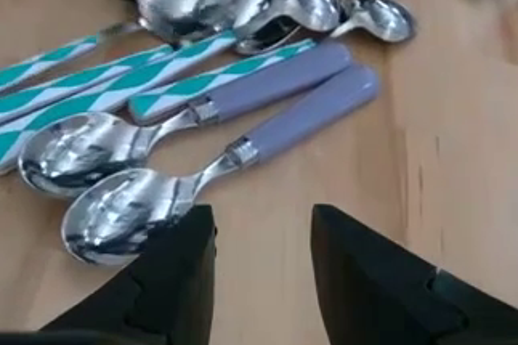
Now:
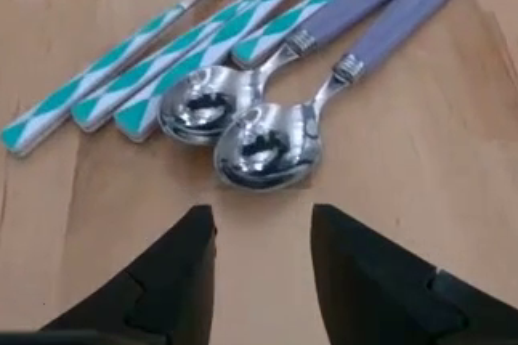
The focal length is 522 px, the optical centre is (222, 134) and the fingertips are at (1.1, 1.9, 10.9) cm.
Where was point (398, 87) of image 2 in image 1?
[287, 184]
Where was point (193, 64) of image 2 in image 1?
[81, 106]
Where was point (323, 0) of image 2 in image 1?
[240, 72]
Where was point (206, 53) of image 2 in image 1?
[99, 97]
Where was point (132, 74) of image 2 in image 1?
[14, 99]
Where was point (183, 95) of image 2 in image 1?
[47, 143]
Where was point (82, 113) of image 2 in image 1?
out of view
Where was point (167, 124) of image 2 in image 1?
[24, 169]
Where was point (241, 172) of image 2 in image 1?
[82, 242]
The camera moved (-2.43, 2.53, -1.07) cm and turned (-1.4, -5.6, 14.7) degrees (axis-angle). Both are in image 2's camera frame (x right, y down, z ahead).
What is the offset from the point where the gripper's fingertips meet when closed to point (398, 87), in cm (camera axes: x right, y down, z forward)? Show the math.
Same point in image 1: (287, 184)
Lens distortion: small
Corrected for the turn = (287, 184) rotated by (1.4, 5.6, -14.7) degrees = (348, 147)
Parallax in y = 147 - 87 = 60 px
Pixels from centre = 147 - 134 = 13 px
Depth = (focal length × move down - pixels from centre × move ahead) / parallax = (522 × 2.53 - 13 × (-1.07)) / 60 = (1320.66 - (-13.91)) / 60 = 1334.57 / 60 = 22.2 cm
Right of the camera = (x - centre x) × depth / focal length = (398 - 222) × 22.2 / 522 = 7.5 cm
Down from the camera = (y - centre y) × depth / focal length = (87 - 134) × 22.2 / 522 = -2.0 cm
From the fingertips = (right, down, depth) - fingertips = (7.5, -2.0, 22.2) - (1.1, 1.9, 10.9) = (6.4, -3.9, 11.3) cm
Is that point where the fingertips would close? no
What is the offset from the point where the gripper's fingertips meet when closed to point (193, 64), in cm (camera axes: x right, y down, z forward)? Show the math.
Same point in image 1: (81, 106)
Lens distortion: small
Corrected for the turn = (81, 106) rotated by (1.4, 5.6, -14.7) degrees = (130, 124)
Parallax in x = 130 - 193 = -63 px
Pixels from centre = 130 - 222 = -92 px
Depth = (focal length × move right - pixels from centre × move ahead) / parallax = (522 × (-2.43) - (-92) × (-1.07)) / (-63) = (-1268.46 - 98.44) / (-63) = -1366.9 / (-63) = 21.7 cm
Right of the camera = (x - centre x) × depth / focal length = (193 - 222) × 21.7 / 522 = -1.2 cm
Down from the camera = (y - centre y) × depth / focal length = (64 - 134) × 21.7 / 522 = -2.9 cm
From the fingertips = (right, down, depth) - fingertips = (-1.2, -2.9, 21.7) - (1.1, 1.9, 10.9) = (-2.3, -4.8, 10.8) cm
Is that point where the fingertips would close? no
